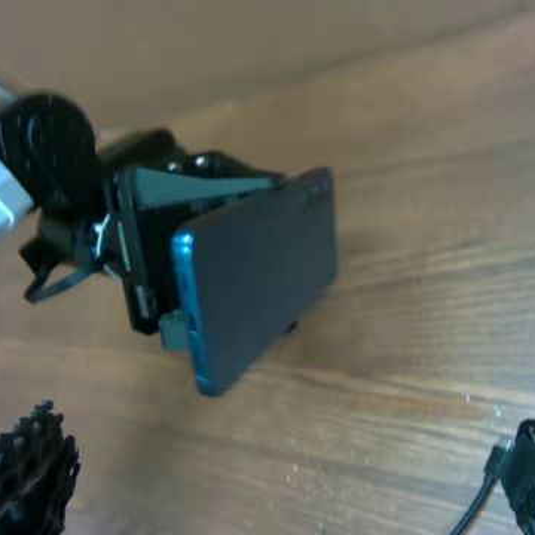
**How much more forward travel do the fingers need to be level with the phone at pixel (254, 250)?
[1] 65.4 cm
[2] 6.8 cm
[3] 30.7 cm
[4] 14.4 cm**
[4]

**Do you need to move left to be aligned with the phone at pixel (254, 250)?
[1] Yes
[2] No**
[1]

